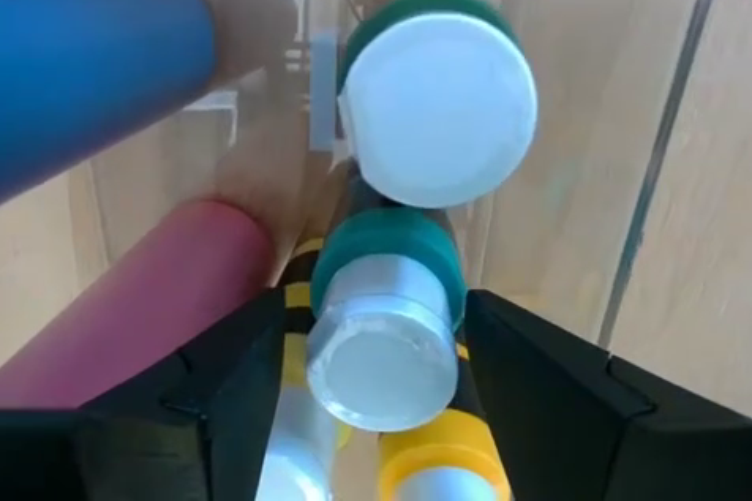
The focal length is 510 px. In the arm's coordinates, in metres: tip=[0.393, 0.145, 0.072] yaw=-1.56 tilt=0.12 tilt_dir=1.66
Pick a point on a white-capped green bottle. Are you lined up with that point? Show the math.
White-capped green bottle: pixel (383, 359)
Spot straight below the gripper: (374, 310)
Error right in the image ≈ 0.002 m
Error up in the image ≈ 0.005 m, after correcting for the viewing angle (in raw pixels, the point is below the landing spot)
Image right, in the arm's axes = (cos(yaw), sin(yaw)) = (cos(-1.56), sin(-1.56)) = (0.011, -1.000)
Image up, in the arm's axes = (-sin(yaw), cos(yaw)) = (1.000, 0.011)
Move = error right × image right + error up × image up = 0.002 × (0.011, -1.000) + 0.005 × (1.000, 0.011) = (0.005, -0.002) m
New position = tip + move = (0.393, 0.145) + (0.005, -0.002) = (0.398, 0.143) m
Length of the move = √(0.005² + (-0.002)²) = 0.005 m
Lined up (within 0.02 m)? 0.005 < 0.02, so yes
